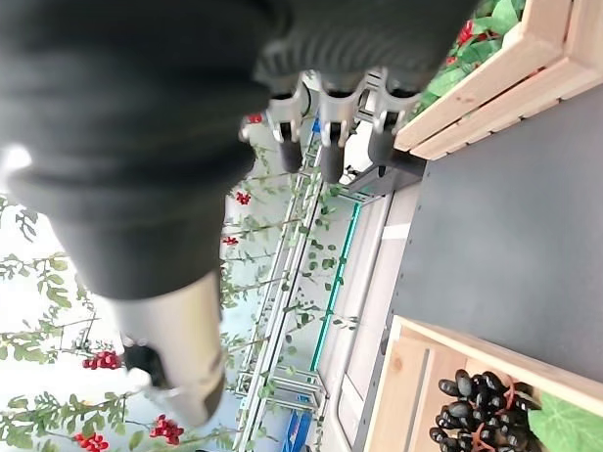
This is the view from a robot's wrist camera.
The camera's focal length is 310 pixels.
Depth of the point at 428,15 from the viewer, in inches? 2.8in
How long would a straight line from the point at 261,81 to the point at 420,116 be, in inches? 20.1in
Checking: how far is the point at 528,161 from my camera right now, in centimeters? 42.6cm
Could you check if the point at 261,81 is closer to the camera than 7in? yes
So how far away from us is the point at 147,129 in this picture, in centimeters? 5.2cm
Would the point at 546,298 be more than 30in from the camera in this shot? no
